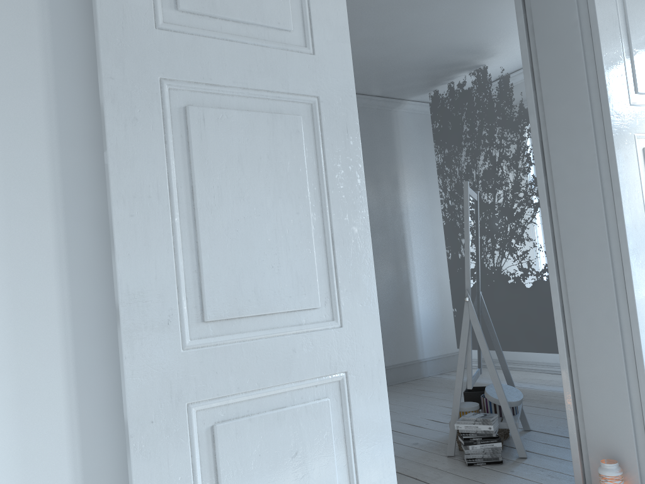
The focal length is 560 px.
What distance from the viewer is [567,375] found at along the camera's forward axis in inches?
96.6

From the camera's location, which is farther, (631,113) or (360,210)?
(631,113)

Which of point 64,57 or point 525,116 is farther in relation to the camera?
point 525,116

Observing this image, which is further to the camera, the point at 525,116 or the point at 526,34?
the point at 525,116

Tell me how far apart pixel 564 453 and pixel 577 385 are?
2.30 ft

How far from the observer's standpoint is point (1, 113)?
113cm

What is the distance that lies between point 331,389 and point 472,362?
1.87 meters

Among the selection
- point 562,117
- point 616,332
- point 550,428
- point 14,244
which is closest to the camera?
point 14,244

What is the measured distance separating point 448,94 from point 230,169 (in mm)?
4497

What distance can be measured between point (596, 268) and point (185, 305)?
1.80 metres

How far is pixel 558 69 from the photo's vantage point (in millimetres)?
2414

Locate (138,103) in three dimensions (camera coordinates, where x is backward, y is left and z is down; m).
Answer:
(-1.21, 0.40, -0.32)

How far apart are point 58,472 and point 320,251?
0.75 metres

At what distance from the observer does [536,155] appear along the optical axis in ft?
8.29

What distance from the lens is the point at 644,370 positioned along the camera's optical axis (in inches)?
85.4

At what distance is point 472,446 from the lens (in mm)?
2878

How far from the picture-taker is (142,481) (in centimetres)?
113

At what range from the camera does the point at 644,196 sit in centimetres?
227

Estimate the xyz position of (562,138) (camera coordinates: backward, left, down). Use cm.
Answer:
(-241, -104, -49)

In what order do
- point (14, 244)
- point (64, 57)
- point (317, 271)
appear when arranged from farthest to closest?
point (317, 271) > point (64, 57) > point (14, 244)

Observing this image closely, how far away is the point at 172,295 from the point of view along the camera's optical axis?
121 cm

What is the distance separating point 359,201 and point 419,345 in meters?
4.33

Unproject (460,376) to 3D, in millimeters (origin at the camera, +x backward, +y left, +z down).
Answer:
(-3037, -752, 676)
